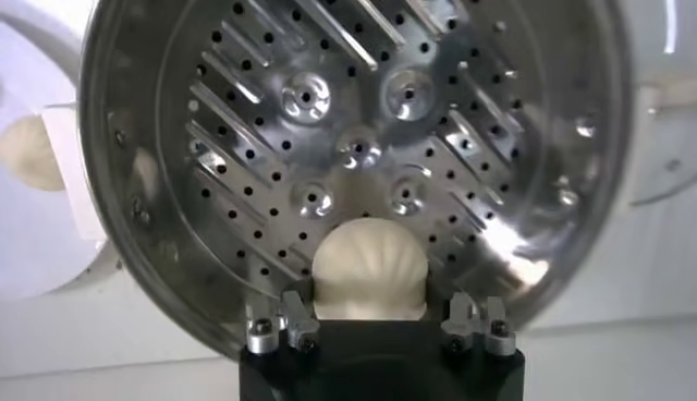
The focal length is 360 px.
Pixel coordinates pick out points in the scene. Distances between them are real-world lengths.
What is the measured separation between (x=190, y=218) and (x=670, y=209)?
57.7 cm

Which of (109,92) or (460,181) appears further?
(460,181)

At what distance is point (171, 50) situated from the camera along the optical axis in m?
0.227

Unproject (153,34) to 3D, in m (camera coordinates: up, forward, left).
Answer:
(0.099, 0.209, 0.118)

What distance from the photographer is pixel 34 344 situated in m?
0.467

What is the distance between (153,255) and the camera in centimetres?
21.8

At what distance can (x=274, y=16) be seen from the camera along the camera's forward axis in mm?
229

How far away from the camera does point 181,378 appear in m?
0.463

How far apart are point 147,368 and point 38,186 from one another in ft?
0.882

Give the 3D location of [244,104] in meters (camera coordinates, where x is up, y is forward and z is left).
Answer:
(0.068, 0.246, 0.075)

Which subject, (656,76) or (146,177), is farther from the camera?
(656,76)

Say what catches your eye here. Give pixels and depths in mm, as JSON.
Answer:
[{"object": "held baozi", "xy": [368, 270], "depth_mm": 224}, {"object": "perforated tray", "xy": [359, 142], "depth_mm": 261}]

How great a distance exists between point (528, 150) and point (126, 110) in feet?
0.890

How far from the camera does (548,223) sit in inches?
9.91

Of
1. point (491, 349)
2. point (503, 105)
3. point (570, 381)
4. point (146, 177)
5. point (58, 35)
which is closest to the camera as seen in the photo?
point (491, 349)

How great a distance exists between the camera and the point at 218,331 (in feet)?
0.747

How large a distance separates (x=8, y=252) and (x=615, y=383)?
73.2cm

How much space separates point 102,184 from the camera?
188mm
